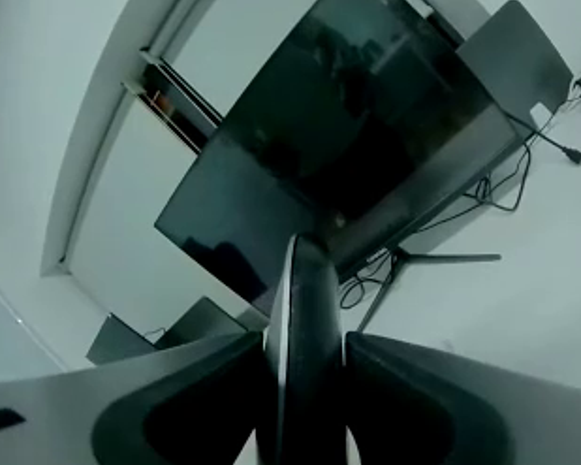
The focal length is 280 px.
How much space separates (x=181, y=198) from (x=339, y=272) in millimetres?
334

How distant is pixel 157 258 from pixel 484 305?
121.7 cm

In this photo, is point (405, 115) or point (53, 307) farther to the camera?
point (53, 307)

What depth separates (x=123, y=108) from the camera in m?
0.931

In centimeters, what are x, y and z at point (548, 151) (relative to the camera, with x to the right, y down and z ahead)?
(48.1, -14.0, 40.2)

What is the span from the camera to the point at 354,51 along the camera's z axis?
0.333 m

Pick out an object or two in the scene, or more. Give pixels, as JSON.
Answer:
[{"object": "mouse", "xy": [299, 290]}]

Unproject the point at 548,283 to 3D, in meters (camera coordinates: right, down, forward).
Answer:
(0.323, 0.073, 0.284)

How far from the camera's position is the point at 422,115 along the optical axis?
35.9 centimetres

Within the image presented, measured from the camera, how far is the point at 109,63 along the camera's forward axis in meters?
0.749

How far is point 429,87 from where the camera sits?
33.6cm

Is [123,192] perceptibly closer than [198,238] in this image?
No

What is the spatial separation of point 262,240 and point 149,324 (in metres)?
1.282

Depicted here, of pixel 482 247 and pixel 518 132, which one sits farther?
pixel 482 247

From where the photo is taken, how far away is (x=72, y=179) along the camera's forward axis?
3.490 ft

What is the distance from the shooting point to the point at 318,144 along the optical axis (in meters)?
0.416

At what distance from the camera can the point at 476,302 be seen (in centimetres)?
37.0

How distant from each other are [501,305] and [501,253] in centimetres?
9.8
